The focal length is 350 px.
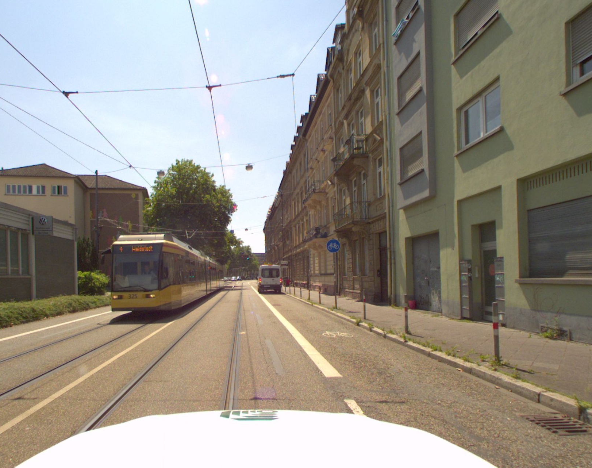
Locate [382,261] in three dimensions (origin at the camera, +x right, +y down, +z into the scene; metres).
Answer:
(4.07, 1.40, 18.14)

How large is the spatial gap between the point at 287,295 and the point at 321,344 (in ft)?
68.8

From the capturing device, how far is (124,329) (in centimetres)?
990

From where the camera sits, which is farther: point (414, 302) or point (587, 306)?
point (414, 302)

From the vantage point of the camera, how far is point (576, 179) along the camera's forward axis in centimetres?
808

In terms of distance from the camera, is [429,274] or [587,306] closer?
[587,306]

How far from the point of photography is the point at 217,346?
300 inches

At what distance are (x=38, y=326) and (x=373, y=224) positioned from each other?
592 inches

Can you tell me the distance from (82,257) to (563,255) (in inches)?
1339

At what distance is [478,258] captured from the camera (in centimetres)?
1107

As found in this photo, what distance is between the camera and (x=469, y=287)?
1095 centimetres

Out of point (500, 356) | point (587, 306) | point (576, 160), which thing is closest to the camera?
point (500, 356)

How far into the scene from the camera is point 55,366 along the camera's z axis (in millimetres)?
5599

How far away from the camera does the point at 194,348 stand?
7294 mm

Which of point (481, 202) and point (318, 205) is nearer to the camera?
point (481, 202)

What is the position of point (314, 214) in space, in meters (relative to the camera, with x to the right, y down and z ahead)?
(1.34, -1.61, 32.45)

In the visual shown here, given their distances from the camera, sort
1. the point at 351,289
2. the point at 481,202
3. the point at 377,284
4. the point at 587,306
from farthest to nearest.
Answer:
the point at 351,289, the point at 377,284, the point at 481,202, the point at 587,306

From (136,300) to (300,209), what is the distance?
28.9 m

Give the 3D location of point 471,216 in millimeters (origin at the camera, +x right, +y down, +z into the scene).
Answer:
(4899, -417, 11146)

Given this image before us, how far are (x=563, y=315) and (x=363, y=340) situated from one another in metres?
3.91

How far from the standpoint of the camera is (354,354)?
22.6 ft

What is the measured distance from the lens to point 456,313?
11.5 meters

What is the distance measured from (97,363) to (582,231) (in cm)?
970
